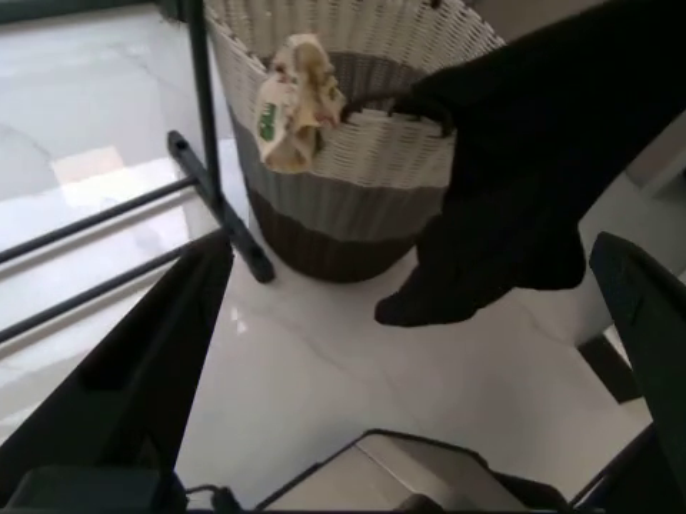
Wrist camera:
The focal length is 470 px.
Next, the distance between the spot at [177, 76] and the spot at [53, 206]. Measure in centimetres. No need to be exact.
43
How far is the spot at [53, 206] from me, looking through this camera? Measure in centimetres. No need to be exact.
91
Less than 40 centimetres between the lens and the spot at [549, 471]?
No.
